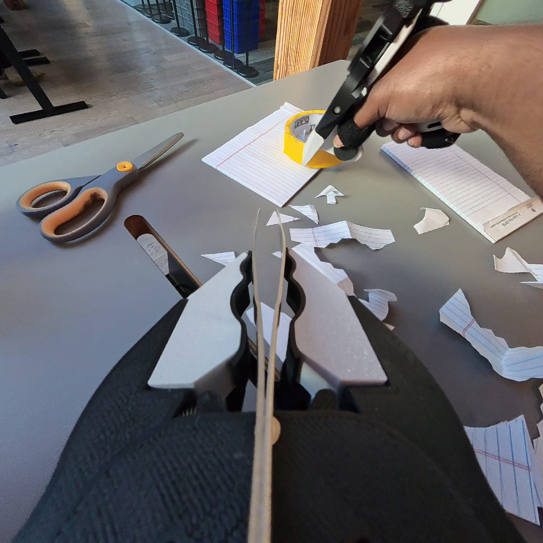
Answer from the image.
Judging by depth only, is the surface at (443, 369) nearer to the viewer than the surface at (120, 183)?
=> yes
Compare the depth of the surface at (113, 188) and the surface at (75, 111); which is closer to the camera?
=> the surface at (113, 188)
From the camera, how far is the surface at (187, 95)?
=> 2334 mm
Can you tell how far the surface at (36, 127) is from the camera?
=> 1849 mm
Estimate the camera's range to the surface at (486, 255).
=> 267 mm
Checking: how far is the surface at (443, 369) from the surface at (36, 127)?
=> 2921 mm
